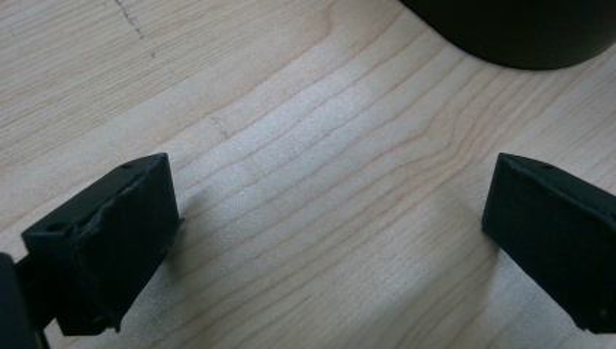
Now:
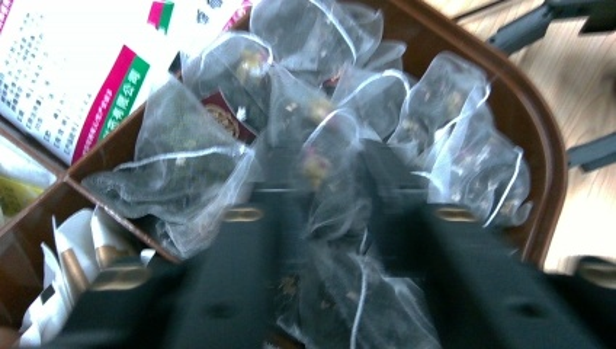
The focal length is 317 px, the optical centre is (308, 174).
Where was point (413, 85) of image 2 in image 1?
out of view
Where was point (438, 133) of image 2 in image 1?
out of view
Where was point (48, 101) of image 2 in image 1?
out of view
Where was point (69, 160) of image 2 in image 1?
out of view
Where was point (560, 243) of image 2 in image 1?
out of view
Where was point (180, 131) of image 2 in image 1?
out of view
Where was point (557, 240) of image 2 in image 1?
out of view
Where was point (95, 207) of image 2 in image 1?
out of view
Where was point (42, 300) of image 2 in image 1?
out of view
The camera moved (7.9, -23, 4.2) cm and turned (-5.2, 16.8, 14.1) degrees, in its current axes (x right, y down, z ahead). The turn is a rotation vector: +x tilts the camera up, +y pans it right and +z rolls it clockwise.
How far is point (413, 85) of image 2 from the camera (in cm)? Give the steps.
In image 1: out of view, so can't triangulate
Depth ≈ 12.8 cm
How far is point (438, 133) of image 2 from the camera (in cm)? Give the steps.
In image 1: out of view, so can't triangulate
Depth ≈ 11.6 cm
